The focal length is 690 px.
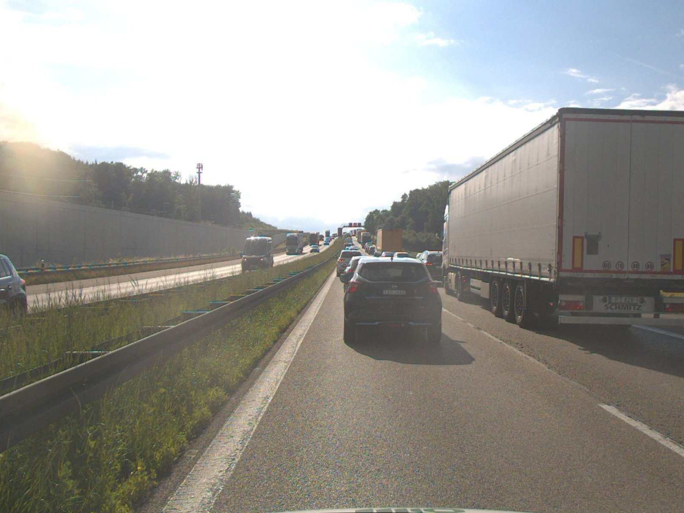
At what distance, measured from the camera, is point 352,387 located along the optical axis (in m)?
7.94

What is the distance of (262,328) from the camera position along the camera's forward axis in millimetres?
11928

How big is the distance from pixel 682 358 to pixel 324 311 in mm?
10164

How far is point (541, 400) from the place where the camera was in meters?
7.43

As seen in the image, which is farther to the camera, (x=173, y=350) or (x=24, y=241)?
(x=24, y=241)

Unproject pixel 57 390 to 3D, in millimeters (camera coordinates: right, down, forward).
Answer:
(-1788, 805, 4444)

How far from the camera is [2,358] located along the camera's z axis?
5.03 m

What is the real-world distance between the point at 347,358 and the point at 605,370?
3660 mm

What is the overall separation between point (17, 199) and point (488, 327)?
155 ft

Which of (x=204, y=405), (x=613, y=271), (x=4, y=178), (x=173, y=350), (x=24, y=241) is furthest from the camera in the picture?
(x=24, y=241)

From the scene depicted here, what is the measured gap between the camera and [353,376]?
8737 mm

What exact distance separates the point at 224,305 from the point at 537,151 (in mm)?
6832

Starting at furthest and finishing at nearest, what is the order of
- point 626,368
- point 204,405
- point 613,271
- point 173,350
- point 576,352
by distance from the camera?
1. point 613,271
2. point 576,352
3. point 626,368
4. point 173,350
5. point 204,405

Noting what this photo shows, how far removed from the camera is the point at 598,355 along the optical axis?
37.5 feet

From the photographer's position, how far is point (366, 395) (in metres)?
7.55

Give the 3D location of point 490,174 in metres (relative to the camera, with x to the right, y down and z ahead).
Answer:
(4.00, -2.12, 18.45)

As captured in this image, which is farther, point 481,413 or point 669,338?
point 669,338

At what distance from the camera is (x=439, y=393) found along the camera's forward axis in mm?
7724

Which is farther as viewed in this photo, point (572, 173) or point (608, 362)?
point (572, 173)

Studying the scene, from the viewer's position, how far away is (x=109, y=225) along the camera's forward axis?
7249 centimetres

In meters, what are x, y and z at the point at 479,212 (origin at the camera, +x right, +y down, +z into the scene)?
(3.98, -1.21, 19.89)

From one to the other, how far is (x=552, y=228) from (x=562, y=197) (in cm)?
74

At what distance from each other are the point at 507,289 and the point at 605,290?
249 centimetres
